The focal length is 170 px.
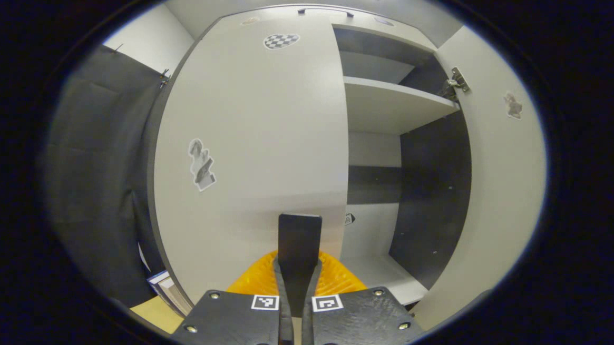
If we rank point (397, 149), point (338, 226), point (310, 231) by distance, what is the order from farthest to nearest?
point (397, 149) > point (338, 226) > point (310, 231)

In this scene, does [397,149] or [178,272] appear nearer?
[178,272]

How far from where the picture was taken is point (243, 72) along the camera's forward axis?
0.565 ft

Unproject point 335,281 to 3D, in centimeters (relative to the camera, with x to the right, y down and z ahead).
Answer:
(1.9, 7.7, 8.4)

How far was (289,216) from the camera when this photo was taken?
0.112 m

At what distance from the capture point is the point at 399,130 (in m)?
0.397

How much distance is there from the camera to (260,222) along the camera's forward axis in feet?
0.542

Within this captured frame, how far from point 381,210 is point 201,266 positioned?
17.99 inches

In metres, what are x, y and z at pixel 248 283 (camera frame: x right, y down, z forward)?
(-0.034, 0.078, 0.078)

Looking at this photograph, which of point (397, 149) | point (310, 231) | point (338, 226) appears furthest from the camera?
point (397, 149)

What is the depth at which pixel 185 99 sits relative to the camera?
0.172m

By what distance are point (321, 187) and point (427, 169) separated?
325 mm

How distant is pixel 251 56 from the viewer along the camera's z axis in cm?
17.4

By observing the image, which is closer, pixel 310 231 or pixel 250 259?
pixel 310 231

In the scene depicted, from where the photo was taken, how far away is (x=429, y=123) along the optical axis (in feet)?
1.005

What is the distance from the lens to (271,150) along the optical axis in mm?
168

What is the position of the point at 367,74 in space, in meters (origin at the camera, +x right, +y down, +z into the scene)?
(0.183, -0.321, 0.391)

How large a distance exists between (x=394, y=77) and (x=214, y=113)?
0.496 m

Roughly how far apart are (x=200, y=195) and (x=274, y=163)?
0.328 feet

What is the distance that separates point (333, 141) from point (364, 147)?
0.317m

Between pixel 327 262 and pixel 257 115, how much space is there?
0.570 ft

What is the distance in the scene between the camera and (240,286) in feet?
0.241
